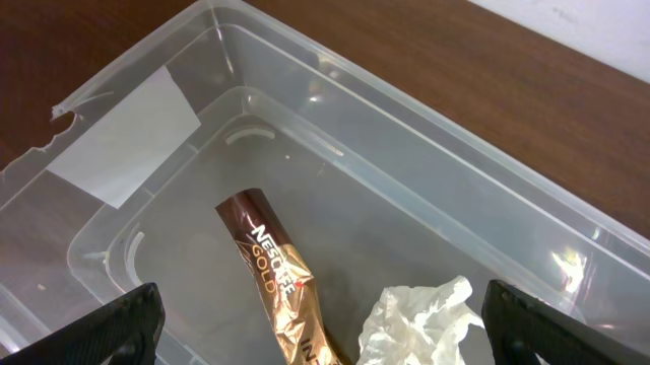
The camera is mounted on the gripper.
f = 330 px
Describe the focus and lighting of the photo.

Fairly sharp, with soft lighting and some glare

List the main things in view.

A clear plastic bin with a chipped rim holds a brown and gold Nescafe Gold stick packet and a crumpled whitish piece of plastic or paper, with a white label on the bin's side and black gripper fingers at the bottom edge.

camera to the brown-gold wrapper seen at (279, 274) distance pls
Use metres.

0.207 metres

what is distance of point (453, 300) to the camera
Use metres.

0.185 metres

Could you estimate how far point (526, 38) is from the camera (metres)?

0.342 metres

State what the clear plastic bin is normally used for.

Storing or holding items

